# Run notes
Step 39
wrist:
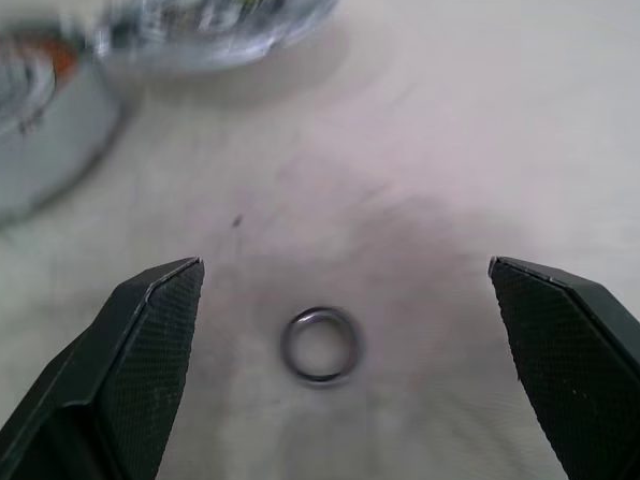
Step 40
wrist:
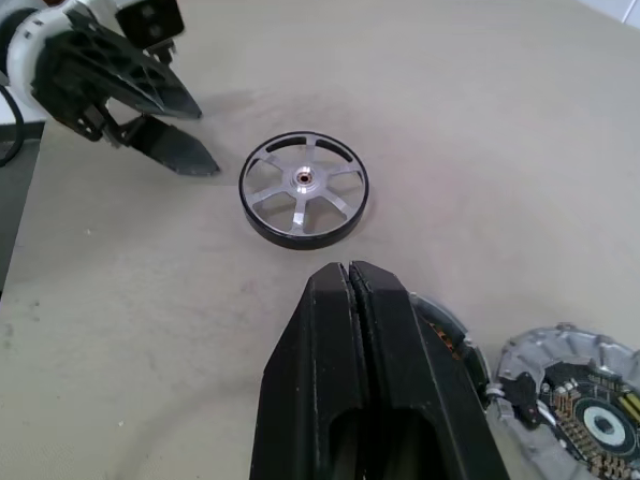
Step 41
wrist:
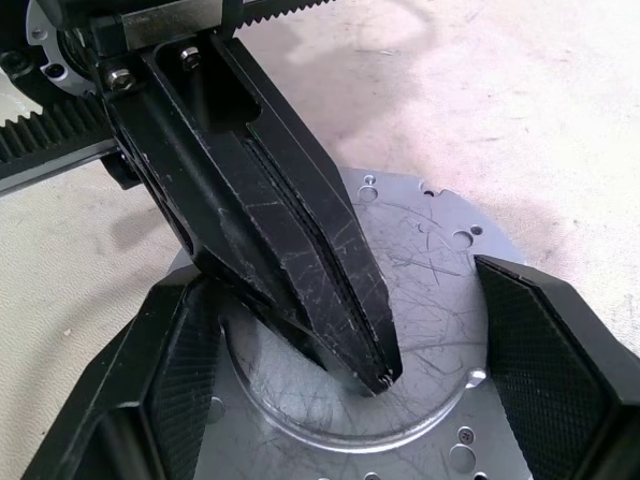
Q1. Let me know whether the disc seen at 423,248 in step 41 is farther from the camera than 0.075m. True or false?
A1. True

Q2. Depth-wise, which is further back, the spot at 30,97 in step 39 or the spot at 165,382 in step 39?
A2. That's the spot at 30,97 in step 39.

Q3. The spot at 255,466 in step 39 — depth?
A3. Around 0.095m.

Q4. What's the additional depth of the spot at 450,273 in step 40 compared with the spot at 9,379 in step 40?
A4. It's 0.056m deeper.

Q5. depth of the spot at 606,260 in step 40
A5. 0.257m, roughly.

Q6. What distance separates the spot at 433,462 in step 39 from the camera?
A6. The depth is 0.093m.

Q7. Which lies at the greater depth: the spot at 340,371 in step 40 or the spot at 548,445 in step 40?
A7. I'd go with the spot at 548,445 in step 40.

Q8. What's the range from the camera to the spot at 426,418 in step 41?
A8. I'd say 0.084m.

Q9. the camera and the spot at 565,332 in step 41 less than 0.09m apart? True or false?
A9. True

